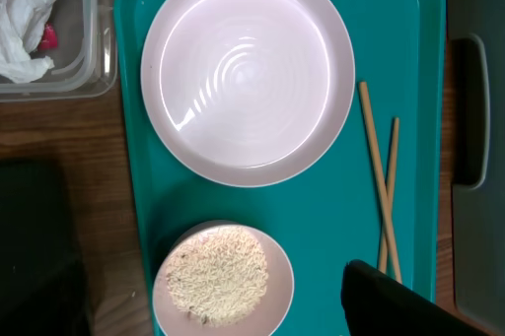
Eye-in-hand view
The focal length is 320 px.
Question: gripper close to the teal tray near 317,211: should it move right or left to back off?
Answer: left

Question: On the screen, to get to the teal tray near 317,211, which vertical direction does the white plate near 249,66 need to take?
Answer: down

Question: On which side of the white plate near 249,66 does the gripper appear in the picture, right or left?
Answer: left

